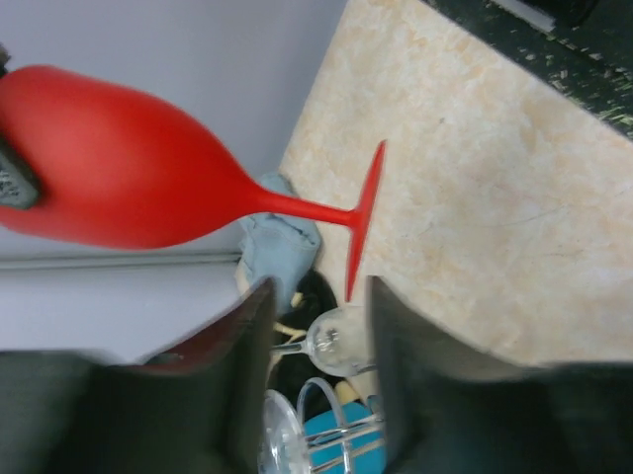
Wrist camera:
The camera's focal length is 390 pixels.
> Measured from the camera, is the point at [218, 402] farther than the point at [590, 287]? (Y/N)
N
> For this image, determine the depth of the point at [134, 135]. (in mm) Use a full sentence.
Looking through the camera, the point at [134, 135] is about 160mm away.
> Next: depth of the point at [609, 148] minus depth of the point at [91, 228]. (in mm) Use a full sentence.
The extra depth of the point at [609, 148] over the point at [91, 228] is 135mm.
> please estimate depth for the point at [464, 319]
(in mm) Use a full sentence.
The distance between the lens and the point at [464, 319] is 416mm.
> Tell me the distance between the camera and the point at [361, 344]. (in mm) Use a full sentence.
In this image, the depth of the point at [361, 344] is roughly 371mm.
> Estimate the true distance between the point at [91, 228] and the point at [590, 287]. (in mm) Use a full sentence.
As the crow flies, the point at [91, 228] to the point at [590, 287] is 358mm.
